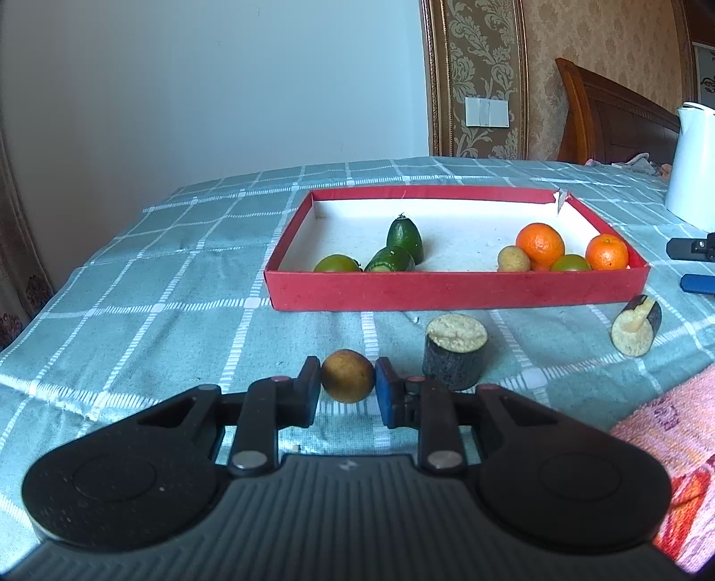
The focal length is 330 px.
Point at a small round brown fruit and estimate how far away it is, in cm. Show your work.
Pixel: (347, 376)
Opposite edges: (348, 349), (348, 404)
Size in the image = 404 - 349 = 55 px
Actual size ≈ 2.5 cm
Distance from the camera = focal length × actual size / size in the image = 330 × 2.5 / 55 = 15.0 cm
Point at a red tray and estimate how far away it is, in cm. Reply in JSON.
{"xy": [447, 293], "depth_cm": 21.4}
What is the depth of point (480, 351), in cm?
15.3
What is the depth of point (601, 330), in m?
0.187
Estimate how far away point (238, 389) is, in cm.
17.9
